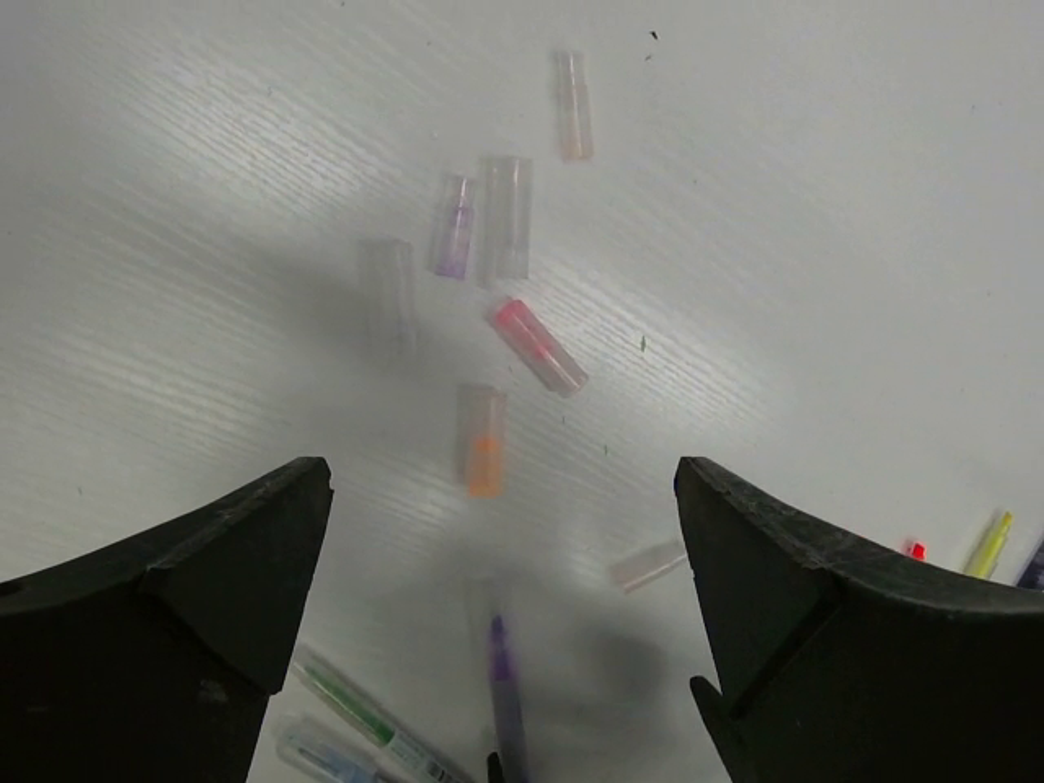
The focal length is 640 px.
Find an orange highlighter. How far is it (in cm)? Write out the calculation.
Location: (483, 468)
Edge pixels: (483, 497), (487, 387)
Size in the image = √((487 - 483)² + (497 - 387)²) = 110 px
Actual size ≈ 4.2 cm
Distance from the camera = focal length × actual size / size in the image = 640 × 4.2 / 110 = 24.4 cm
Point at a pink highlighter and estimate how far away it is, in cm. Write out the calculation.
Location: (516, 325)
Edge pixels: (500, 306), (575, 390)
Size in the image = √((575 - 500)² + (390 - 306)²) = 113 px
Actual size ≈ 4.2 cm
Distance from the camera = focal length × actual size / size in the image = 640 × 4.2 / 113 = 23.8 cm
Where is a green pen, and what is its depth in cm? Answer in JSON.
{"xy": [317, 672], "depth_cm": 23.9}
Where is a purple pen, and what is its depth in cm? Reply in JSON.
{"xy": [509, 726], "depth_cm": 26.5}
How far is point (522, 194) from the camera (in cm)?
21.7
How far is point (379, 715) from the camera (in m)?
0.249
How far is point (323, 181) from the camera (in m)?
0.200
